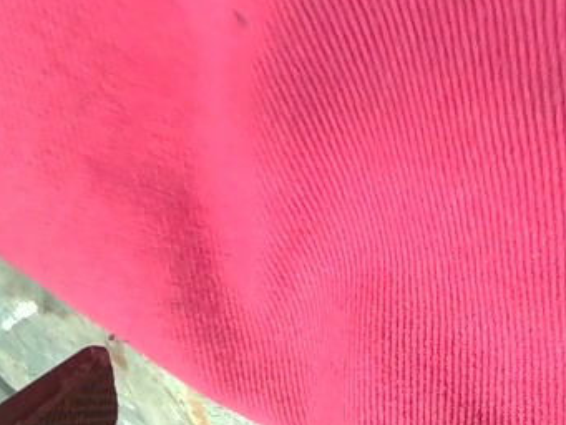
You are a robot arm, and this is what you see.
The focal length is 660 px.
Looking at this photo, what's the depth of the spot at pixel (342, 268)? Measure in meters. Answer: 0.129
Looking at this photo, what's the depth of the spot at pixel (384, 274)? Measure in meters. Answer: 0.124
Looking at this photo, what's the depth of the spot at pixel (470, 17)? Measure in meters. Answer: 0.090
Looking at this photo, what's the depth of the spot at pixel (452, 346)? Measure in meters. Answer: 0.123
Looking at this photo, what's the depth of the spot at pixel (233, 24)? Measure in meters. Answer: 0.117
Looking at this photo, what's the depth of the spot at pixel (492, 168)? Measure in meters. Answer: 0.101
